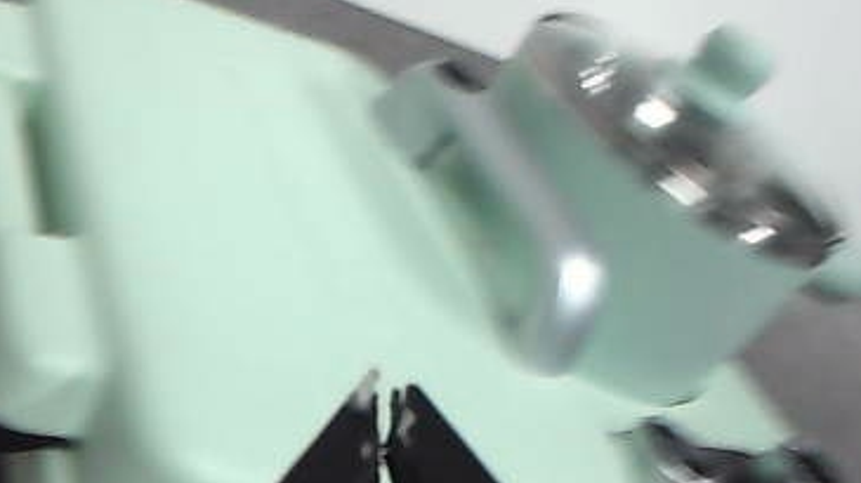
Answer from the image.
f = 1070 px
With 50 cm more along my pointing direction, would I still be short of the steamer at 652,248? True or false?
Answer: false
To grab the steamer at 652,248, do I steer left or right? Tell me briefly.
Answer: Measured against the claw, the steamer at 652,248 lies right.
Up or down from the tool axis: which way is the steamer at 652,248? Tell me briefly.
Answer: Move down.
